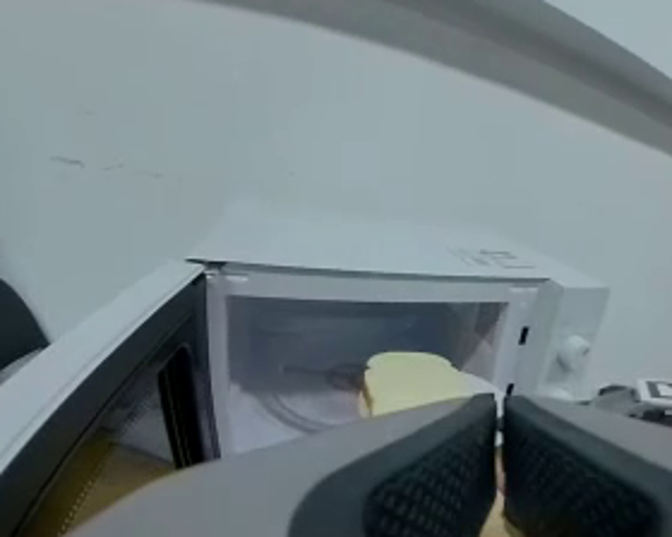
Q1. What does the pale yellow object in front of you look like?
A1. A slice of bread

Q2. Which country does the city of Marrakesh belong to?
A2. Marrakesh is in Morocco.

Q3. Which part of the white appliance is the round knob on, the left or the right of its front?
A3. The right of its front

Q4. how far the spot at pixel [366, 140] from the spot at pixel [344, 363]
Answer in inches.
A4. approx. 17.7 in

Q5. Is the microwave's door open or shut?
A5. Open

